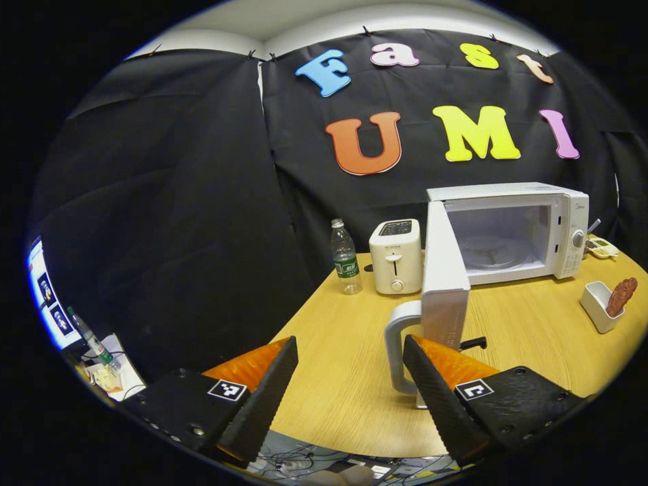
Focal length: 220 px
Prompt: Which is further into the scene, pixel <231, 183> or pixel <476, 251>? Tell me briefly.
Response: Pixel <231, 183>, I'd say.

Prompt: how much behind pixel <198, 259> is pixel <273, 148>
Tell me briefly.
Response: That's about 160mm.

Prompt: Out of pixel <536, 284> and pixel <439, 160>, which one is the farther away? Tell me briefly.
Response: The more distant is pixel <439, 160>.

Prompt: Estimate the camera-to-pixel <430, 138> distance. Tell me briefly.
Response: It's about 679mm away.

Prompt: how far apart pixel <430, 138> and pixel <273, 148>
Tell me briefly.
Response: Best guess: 644mm.

